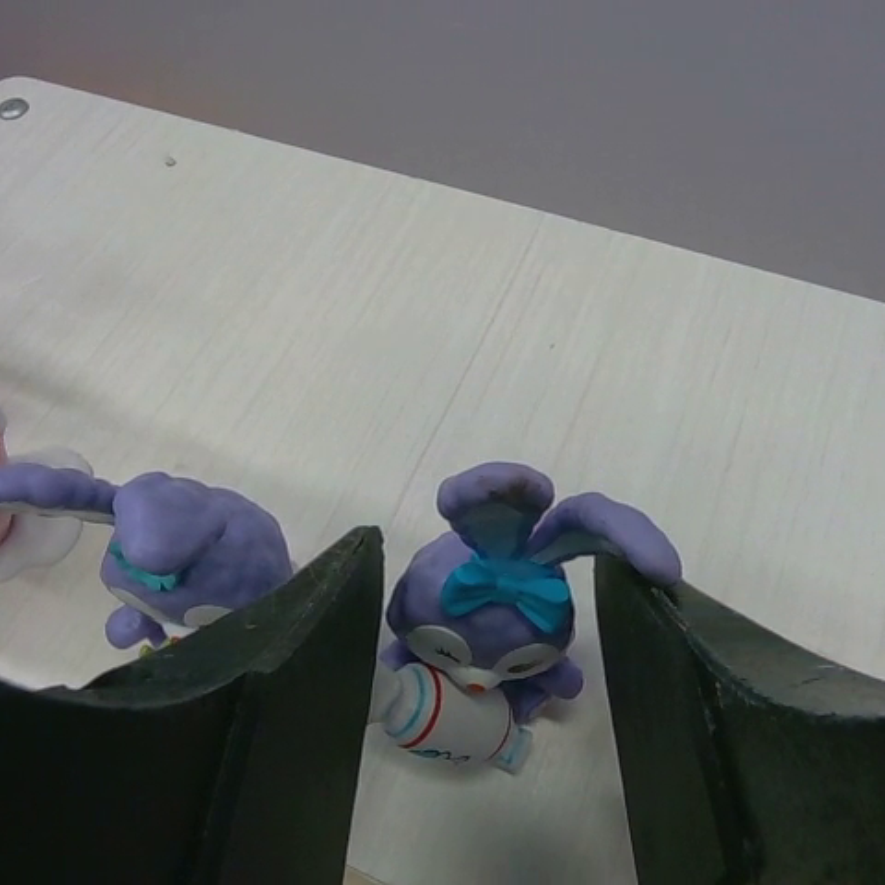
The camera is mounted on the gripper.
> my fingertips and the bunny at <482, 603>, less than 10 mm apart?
no
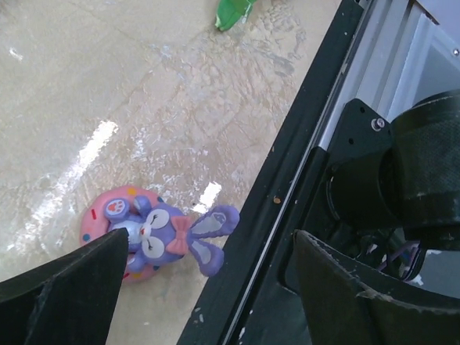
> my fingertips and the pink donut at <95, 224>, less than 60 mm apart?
no
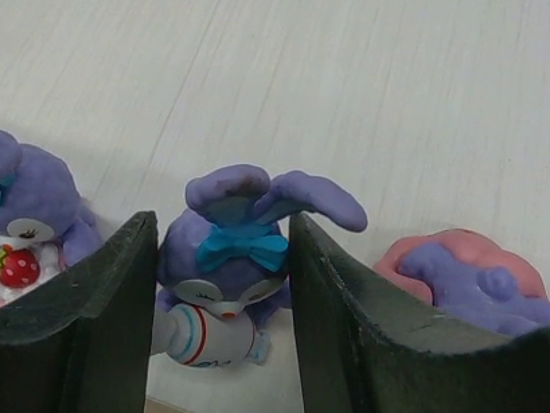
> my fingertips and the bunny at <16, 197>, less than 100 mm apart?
yes
